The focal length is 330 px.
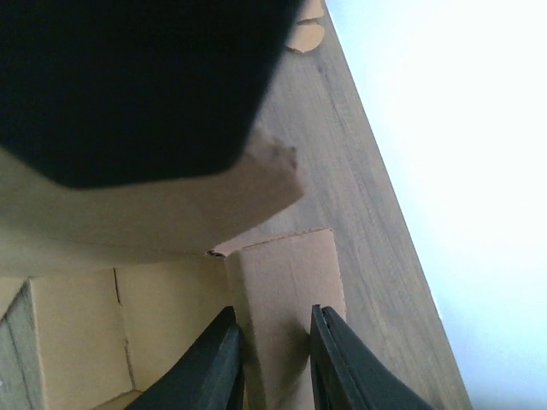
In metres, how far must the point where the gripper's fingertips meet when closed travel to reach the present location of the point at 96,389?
0.151

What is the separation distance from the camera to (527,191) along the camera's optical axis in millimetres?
460

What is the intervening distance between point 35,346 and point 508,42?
600 mm

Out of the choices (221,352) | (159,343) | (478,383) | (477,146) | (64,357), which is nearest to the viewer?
(221,352)

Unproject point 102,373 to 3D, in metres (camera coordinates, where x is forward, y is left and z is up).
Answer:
(0.185, 0.095, -0.095)

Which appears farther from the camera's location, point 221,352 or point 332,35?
point 332,35

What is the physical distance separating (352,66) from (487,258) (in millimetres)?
394

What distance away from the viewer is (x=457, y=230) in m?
0.535

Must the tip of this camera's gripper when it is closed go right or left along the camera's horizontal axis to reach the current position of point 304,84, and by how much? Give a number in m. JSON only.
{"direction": "right", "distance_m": 0.045}

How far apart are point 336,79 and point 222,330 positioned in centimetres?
52.3

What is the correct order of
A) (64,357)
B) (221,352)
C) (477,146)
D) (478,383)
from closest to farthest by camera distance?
(221,352) < (64,357) < (477,146) < (478,383)

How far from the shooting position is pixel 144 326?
173 millimetres

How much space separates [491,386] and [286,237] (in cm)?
65.7

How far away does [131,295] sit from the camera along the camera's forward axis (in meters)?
0.178

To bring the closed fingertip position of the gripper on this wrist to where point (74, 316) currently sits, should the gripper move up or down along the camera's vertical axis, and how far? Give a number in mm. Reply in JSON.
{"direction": "down", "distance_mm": 29}

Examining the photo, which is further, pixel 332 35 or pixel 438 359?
pixel 332 35

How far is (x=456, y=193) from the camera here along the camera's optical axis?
0.524m

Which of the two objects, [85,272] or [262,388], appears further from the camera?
[85,272]

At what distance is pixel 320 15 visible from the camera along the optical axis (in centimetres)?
49.6

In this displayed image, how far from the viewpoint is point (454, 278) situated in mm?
556

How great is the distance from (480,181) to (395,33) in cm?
27.1

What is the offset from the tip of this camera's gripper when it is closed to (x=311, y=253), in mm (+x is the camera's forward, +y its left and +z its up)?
(8, -11, 19)

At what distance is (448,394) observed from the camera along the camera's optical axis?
50.7cm

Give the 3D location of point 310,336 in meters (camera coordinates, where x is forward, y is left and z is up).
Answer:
(0.090, -0.011, -0.036)

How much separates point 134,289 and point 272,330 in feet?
0.389

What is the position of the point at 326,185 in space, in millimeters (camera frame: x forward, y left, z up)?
(440, -71, 25)

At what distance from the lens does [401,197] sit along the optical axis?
591mm
